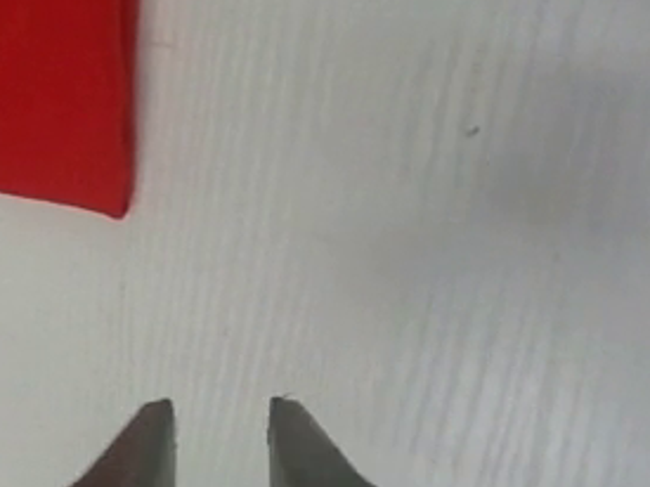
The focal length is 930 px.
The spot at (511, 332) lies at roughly 24 cm from the camera.
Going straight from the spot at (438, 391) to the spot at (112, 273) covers 10 cm.
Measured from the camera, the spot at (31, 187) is 25 cm away.
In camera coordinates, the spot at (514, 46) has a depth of 22 cm.
